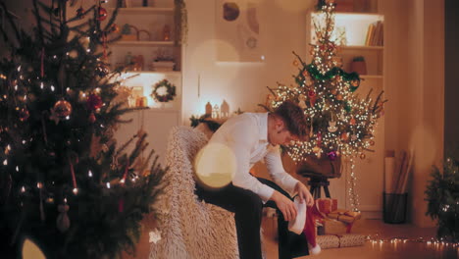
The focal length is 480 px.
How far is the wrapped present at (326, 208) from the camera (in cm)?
392.8
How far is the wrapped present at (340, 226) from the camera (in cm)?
388.9
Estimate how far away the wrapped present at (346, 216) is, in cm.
394.3
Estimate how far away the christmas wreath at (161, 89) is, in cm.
528.1
